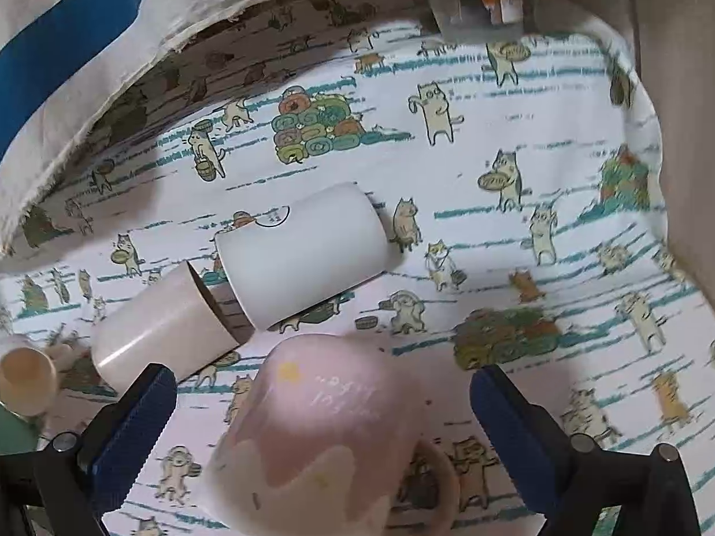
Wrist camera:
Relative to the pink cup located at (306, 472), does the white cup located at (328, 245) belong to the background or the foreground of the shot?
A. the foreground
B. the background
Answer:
B
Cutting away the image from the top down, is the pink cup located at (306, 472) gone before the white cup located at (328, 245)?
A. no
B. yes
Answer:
A
